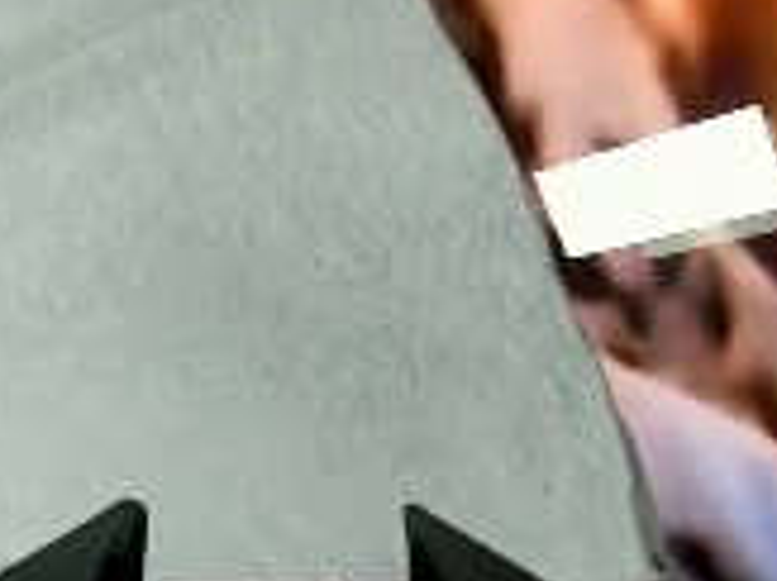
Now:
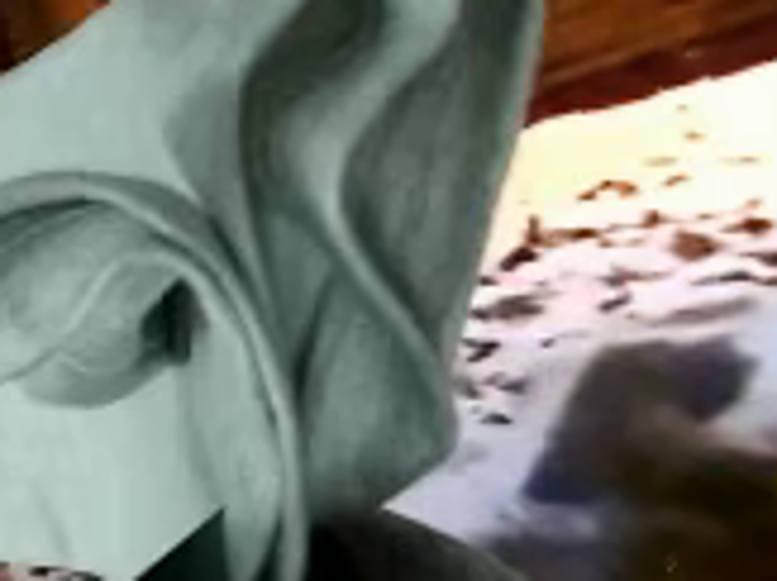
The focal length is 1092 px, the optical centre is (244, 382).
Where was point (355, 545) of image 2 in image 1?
on the gripper
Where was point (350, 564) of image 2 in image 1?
on the gripper
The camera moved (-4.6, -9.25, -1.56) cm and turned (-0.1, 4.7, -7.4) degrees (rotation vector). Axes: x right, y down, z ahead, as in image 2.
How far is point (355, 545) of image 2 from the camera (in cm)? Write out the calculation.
In image 1: it moves with the camera, so can't triangulate
Estimated depth ≈ 13.9 cm
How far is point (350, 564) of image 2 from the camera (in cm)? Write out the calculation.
In image 1: it moves with the camera, so can't triangulate
Estimated depth ≈ 13.4 cm
